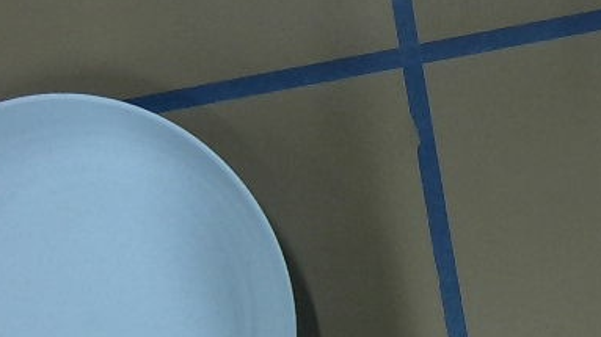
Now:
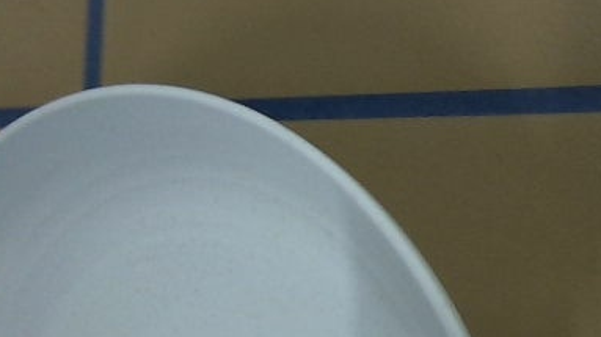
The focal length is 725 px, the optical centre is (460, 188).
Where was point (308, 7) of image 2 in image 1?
out of view
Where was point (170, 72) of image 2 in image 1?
out of view
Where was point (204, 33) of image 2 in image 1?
out of view
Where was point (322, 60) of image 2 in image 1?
out of view
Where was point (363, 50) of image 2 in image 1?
out of view
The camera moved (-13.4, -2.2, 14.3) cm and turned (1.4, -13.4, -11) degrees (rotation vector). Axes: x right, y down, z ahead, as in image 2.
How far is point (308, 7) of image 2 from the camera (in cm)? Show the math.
Match in image 1: out of view, so can't triangulate
Depth by eye ≈ 30.3 cm
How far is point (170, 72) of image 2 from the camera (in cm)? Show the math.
Match in image 1: out of view, so can't triangulate
Depth by eye ≈ 32.2 cm
